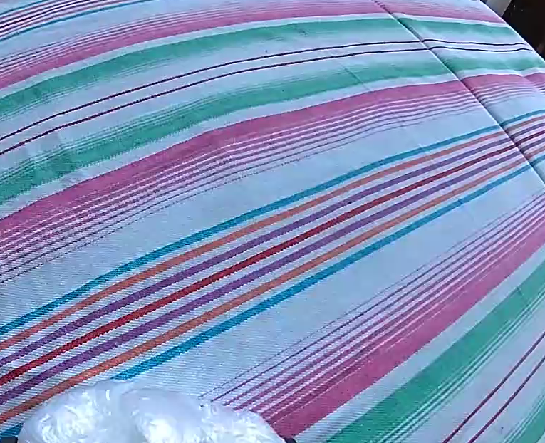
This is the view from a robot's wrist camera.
Of point x=461, y=362 and point x=100, y=425, the more remote from the camera is point x=461, y=362.
Of point x=348, y=58 and point x=431, y=426, the one nearer the lens is point x=431, y=426.
The offset in depth of point x=452, y=384 relative to point x=201, y=370 is 2 centimeters.
